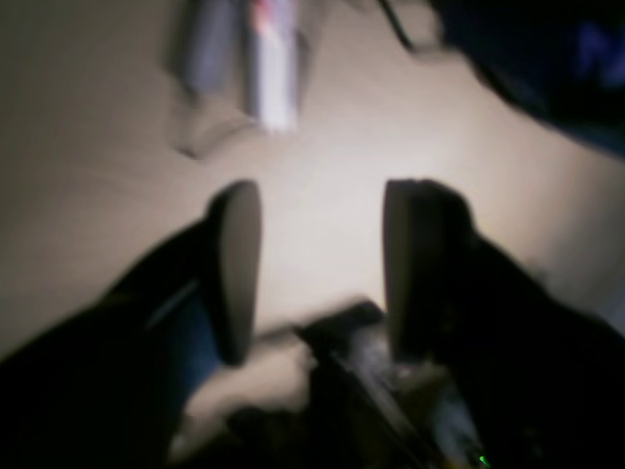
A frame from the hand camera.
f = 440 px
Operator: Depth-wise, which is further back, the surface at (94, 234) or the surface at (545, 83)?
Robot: surface at (94, 234)
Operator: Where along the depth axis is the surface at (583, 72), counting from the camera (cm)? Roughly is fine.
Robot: 25
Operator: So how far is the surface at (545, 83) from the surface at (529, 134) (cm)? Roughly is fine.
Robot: 115
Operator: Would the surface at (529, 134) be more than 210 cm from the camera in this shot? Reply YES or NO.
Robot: NO
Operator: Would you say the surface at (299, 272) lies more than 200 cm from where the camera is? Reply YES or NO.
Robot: NO
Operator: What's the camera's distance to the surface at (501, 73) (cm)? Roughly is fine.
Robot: 29
